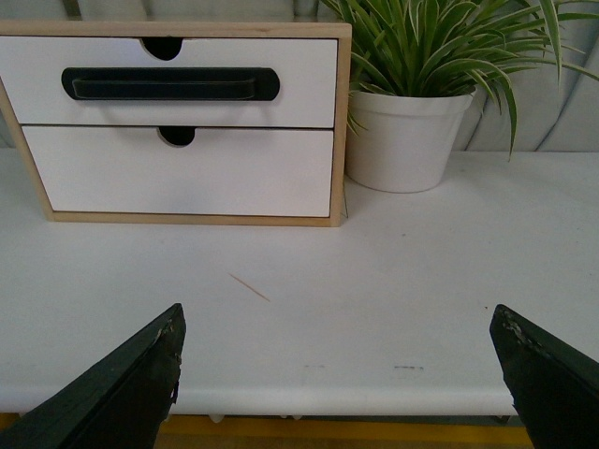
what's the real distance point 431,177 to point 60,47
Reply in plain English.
Estimated: 17.5 inches.
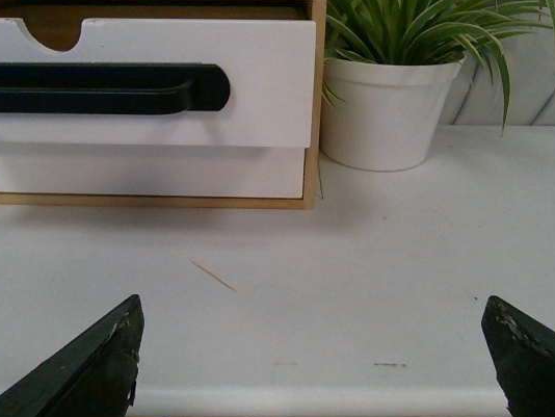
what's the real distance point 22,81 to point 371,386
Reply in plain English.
Estimated: 11.5 inches.
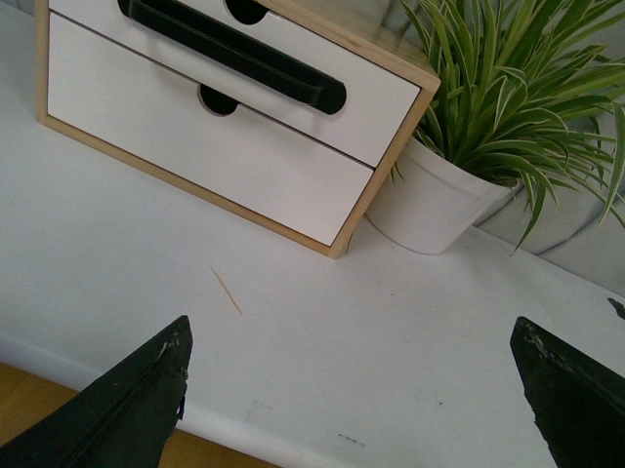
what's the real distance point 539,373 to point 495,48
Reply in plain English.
Estimated: 14.9 inches.
